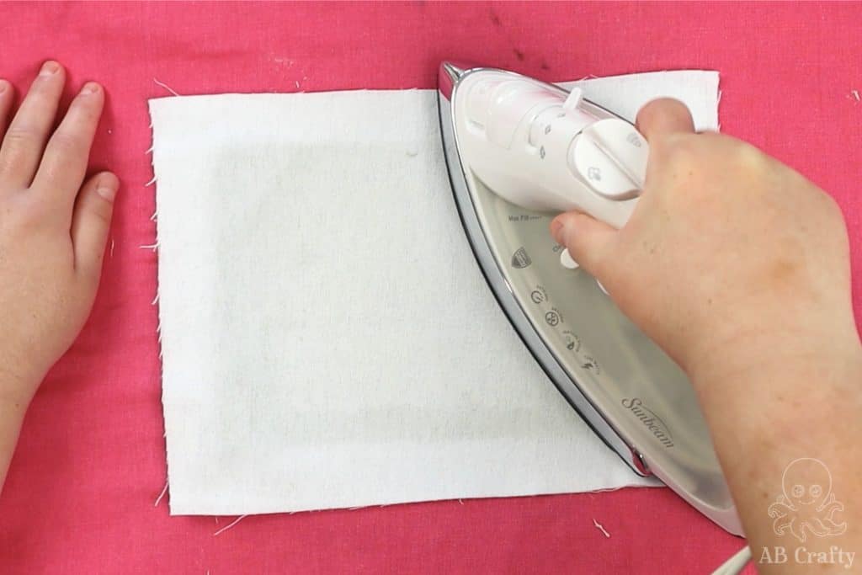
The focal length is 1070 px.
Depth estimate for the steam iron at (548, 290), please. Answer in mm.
502 mm.

